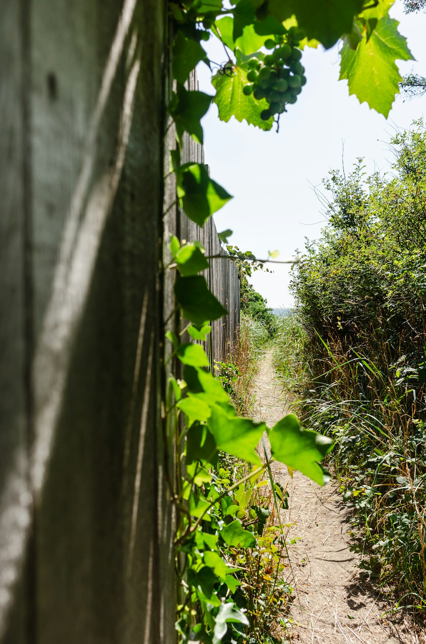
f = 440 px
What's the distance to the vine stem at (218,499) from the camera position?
557 millimetres
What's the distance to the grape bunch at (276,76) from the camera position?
622 millimetres
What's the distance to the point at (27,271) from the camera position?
289 millimetres
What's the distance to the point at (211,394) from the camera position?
520 millimetres
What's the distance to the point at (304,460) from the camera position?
534 millimetres
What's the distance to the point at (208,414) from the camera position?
528 millimetres
